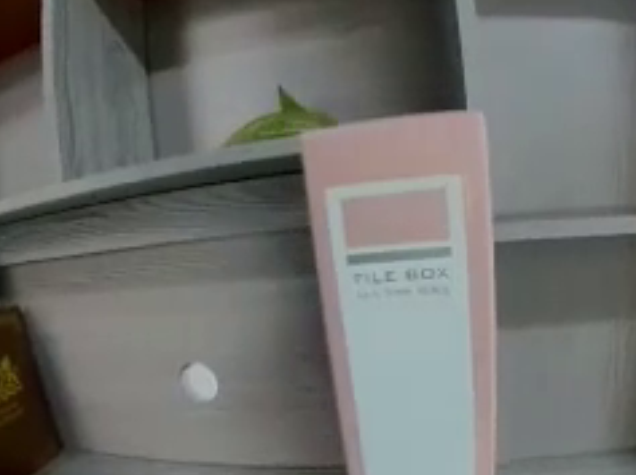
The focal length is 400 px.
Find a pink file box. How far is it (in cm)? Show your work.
Pixel: (417, 401)
Endpoints: (338, 415), (493, 403)
Apparent size = sqrt((493 - 338)^2 + (415 - 403)^2) = 155 px
Actual size ≈ 5.5 cm
Depth = focal length * actual size / apparent size = 400 * 5.5 / 155 = 14.2 cm
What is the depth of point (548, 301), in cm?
37.7
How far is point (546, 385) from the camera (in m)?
0.40
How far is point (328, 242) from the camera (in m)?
0.12
